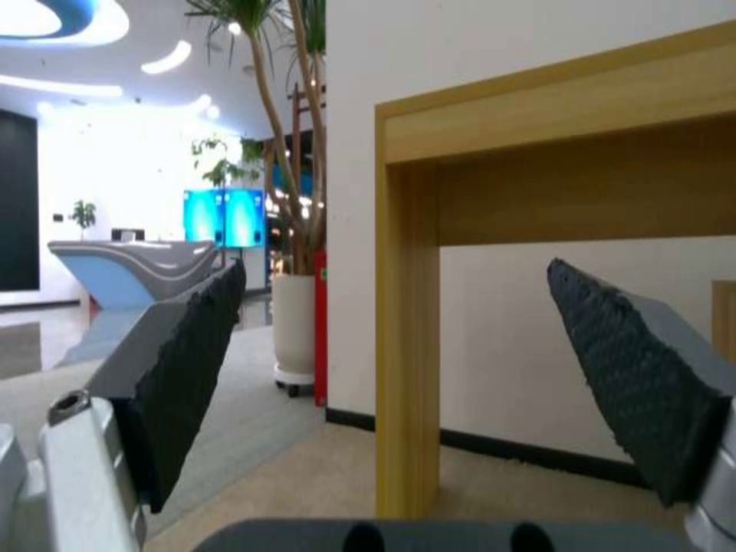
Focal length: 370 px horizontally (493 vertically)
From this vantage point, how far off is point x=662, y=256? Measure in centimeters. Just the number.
103.9
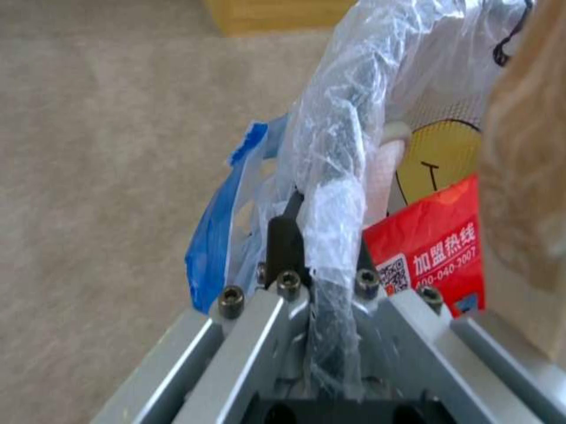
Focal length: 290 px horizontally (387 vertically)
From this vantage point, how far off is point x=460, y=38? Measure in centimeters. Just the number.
14.0
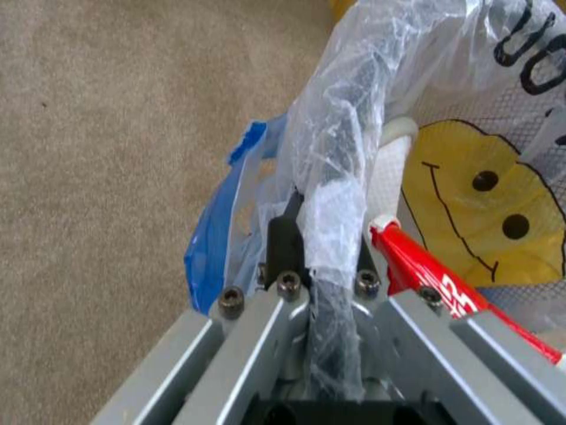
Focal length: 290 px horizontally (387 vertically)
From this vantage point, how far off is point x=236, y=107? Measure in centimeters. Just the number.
55.3
